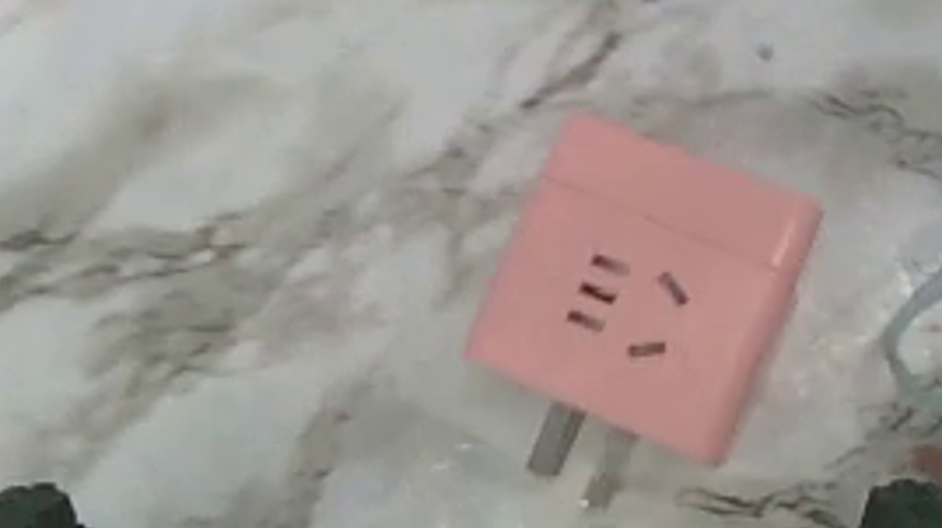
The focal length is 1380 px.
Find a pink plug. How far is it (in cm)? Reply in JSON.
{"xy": [639, 298], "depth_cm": 28.5}
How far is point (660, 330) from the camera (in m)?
0.284
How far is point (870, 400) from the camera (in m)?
0.335
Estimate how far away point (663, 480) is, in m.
0.342
